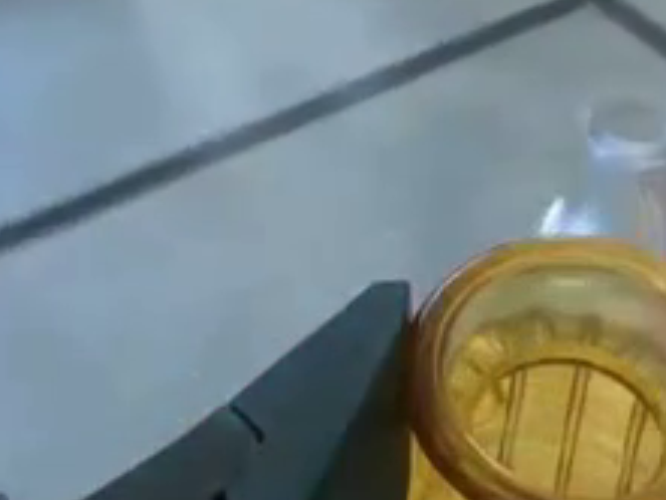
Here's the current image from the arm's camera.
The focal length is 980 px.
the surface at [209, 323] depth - 164.7 centimetres
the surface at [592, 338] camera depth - 10.3 centimetres
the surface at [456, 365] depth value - 10.1 centimetres
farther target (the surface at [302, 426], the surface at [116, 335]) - the surface at [116, 335]
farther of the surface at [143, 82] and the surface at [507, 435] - the surface at [143, 82]
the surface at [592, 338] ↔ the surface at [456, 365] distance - 1.5 centimetres
